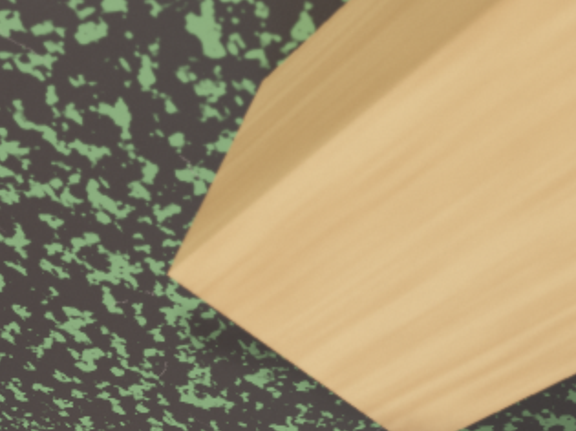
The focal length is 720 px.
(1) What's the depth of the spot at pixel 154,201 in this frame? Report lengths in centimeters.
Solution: 14.4 centimeters
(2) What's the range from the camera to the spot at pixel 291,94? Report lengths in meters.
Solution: 0.097 meters
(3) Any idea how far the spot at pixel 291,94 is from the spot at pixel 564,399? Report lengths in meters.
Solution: 0.102 meters
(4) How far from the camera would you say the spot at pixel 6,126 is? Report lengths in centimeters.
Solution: 13.9 centimeters
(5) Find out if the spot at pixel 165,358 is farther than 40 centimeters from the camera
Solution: no
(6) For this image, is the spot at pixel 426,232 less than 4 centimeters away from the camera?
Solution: no
